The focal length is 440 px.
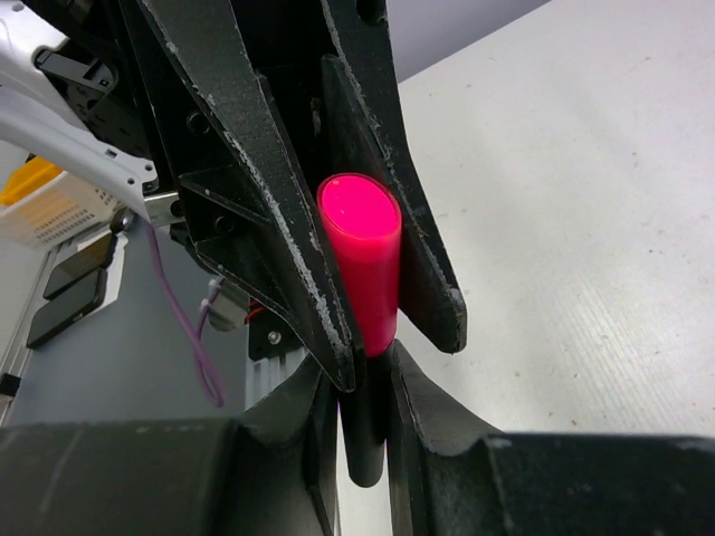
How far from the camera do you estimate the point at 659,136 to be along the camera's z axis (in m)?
0.375

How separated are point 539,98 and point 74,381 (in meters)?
0.675

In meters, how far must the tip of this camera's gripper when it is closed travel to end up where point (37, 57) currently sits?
0.225

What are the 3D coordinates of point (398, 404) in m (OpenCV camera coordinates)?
(0.006, 0.026, 0.089)

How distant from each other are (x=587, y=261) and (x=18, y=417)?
2.417ft

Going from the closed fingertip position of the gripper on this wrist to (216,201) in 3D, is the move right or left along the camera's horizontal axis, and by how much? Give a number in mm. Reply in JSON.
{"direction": "left", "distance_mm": 36}

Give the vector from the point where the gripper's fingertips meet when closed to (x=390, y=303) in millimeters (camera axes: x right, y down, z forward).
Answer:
(7, -12, -54)

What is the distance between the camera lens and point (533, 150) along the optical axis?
0.431m

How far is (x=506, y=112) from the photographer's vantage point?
47.4 centimetres

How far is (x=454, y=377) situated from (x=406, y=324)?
0.226 ft

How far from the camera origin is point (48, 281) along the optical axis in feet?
2.433

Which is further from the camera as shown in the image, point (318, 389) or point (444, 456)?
point (318, 389)

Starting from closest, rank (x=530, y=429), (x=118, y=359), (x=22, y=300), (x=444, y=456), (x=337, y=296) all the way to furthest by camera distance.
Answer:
1. (x=444, y=456)
2. (x=337, y=296)
3. (x=530, y=429)
4. (x=118, y=359)
5. (x=22, y=300)

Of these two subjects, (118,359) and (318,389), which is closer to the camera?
(318,389)

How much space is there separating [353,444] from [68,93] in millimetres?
228

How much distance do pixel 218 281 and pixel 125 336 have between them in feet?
0.552

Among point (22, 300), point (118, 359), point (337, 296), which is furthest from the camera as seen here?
point (22, 300)

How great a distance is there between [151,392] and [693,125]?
1.972 feet

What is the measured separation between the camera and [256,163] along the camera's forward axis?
8.6 centimetres

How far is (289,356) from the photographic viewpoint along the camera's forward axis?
43.6 centimetres

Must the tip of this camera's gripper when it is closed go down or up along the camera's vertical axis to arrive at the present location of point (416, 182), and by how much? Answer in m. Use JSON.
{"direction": "up", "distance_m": 0.038}

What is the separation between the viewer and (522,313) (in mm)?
353

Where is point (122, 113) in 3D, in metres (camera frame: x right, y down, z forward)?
(-0.117, -0.078, 0.209)

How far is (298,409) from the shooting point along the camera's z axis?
3.34 inches

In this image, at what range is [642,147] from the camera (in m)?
0.378

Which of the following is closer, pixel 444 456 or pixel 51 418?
pixel 444 456

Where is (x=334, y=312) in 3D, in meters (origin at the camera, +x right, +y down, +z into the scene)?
(-0.006, 0.007, 0.080)
